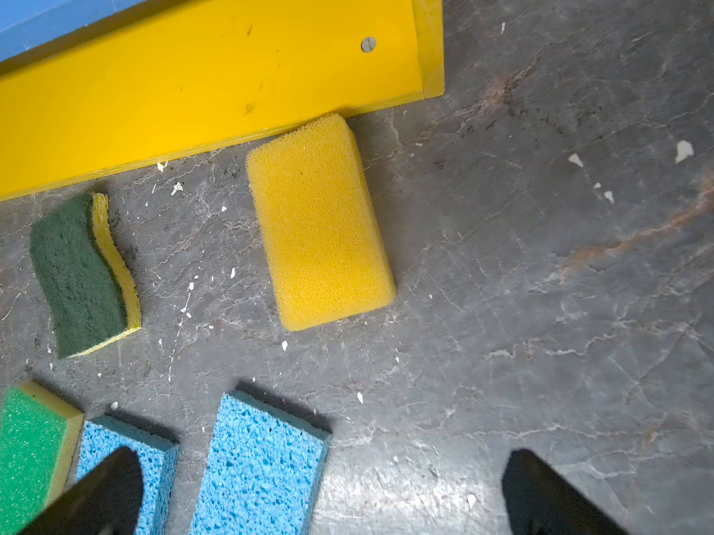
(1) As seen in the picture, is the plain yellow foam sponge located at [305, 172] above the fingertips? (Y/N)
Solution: Y.
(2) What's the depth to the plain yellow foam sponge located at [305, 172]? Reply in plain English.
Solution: The distance between the lens and the plain yellow foam sponge located at [305, 172] is 23.5 cm.
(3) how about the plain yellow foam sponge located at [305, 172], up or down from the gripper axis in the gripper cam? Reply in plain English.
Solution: In the wrist camera frame, the gripper points at the plain yellow foam sponge located at [305, 172] by going up.
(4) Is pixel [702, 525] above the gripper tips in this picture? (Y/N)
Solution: N.
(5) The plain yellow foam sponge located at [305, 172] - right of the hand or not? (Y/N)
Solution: N.
